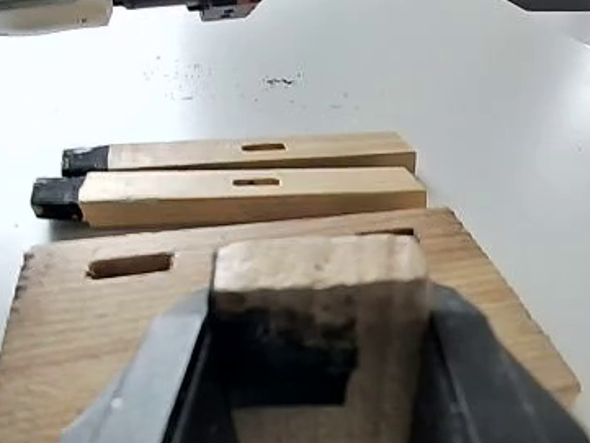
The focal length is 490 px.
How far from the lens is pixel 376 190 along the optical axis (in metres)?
0.307

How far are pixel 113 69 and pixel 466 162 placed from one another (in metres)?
0.318

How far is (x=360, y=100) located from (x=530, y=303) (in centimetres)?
25.0

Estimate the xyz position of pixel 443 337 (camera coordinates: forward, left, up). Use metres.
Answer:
(0.071, -0.022, -0.017)

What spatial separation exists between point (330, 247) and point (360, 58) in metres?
0.480

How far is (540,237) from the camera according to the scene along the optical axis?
1.004ft

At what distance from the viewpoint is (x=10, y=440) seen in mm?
174

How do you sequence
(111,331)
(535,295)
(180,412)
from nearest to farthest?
(180,412)
(111,331)
(535,295)

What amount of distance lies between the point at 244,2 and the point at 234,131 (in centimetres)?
12.8

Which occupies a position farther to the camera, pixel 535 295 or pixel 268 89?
pixel 268 89

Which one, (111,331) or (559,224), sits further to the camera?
(559,224)

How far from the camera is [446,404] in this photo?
0.062 metres

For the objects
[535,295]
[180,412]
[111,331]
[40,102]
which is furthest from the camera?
[40,102]

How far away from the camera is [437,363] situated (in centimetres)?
6.8

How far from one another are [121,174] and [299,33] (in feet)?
1.091

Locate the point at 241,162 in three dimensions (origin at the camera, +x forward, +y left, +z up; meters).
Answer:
(0.325, 0.034, 0.037)

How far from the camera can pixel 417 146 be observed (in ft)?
1.279

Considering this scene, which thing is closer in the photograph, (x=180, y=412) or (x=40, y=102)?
(x=180, y=412)

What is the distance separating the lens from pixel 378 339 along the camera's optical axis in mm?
73

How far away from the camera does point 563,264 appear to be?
288 mm

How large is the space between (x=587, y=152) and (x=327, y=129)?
21.3 cm

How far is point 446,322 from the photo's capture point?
0.073m

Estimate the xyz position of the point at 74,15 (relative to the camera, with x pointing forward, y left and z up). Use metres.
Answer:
(0.252, 0.103, 0.096)
